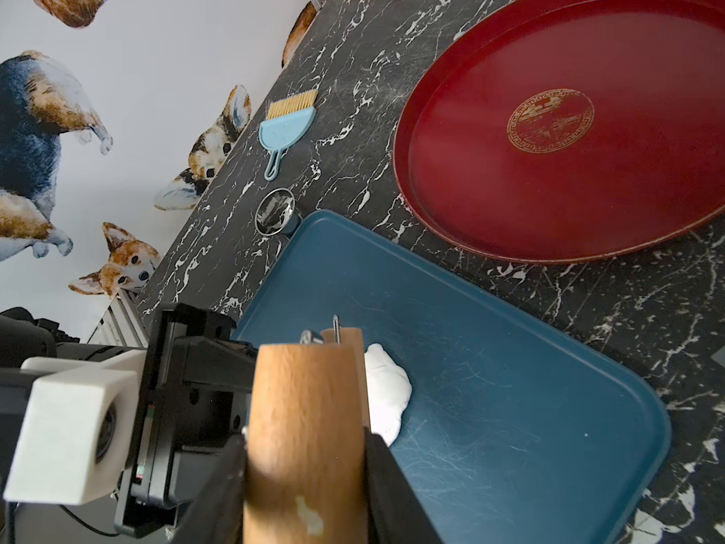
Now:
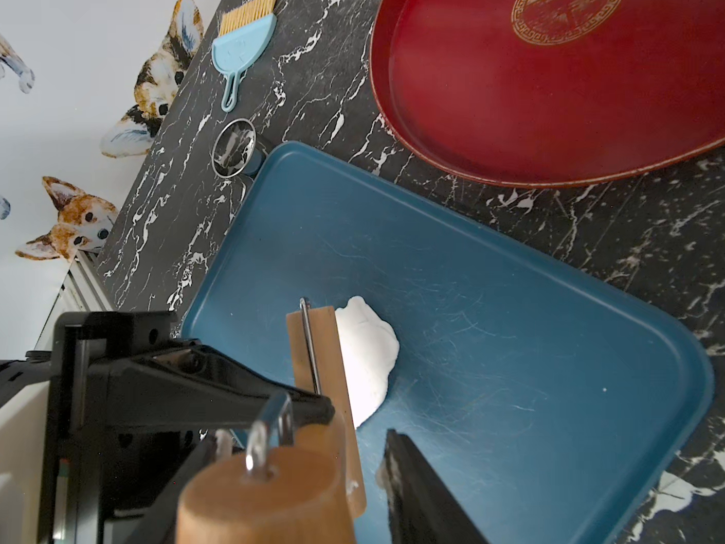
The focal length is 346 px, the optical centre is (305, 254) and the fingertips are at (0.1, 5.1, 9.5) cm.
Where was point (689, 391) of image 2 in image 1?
[653, 440]
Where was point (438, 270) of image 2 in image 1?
[447, 325]
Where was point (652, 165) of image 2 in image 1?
[620, 251]
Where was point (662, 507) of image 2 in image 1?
[638, 542]
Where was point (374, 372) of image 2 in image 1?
[389, 410]
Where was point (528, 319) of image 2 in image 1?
[522, 371]
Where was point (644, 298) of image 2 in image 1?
[616, 359]
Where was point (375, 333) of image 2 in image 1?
[391, 377]
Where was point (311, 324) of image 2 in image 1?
[341, 340]
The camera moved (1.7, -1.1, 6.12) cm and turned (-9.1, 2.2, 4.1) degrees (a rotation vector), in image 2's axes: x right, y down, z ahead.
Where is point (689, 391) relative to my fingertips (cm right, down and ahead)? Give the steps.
Match in image 1: (653, 440)
Lens distortion: small
Without the rotation = (653, 440) rotated by (9.1, -2.2, -4.1) degrees = (617, 347)
Disparity in x = 617 - 689 = -72 px
Pixels from centre = 617 - 305 = 312 px
Depth = (focal length * move right - pixels from centre * move ahead) / disparity = (346 * 1.7 - 312 * 6.12) / (-72) = (588.2 - 1909.44) / (-72) = -1321.24 / (-72) = 18.4 cm
Right of the camera ≈ 20.5 cm
Down from the camera ≈ 6.8 cm
Offset = (right, down, depth) - fingertips = (20.5, 6.8, 18.4) - (0.1, 5.1, 9.5) = (20.4, 1.7, 8.9) cm
Between the fingers? no
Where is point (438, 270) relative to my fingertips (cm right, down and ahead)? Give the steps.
Match in image 1: (447, 325)
Lens distortion: small, but non-square pixels can throw off triangulation
Depth by eye ≈ 27.8 cm
Right of the camera = (x - centre x) * depth / focal length = (438 - 305) * 27.8 / 346 = 10.7 cm
Down from the camera = (y - centre y) * depth / focal length = (270 - 254) * 27.8 / 346 = 1.3 cm
Offset = (right, down, depth) - fingertips = (10.7, 1.3, 27.8) - (0.1, 5.1, 9.5) = (10.6, -3.8, 18.3) cm
Between the fingers? no
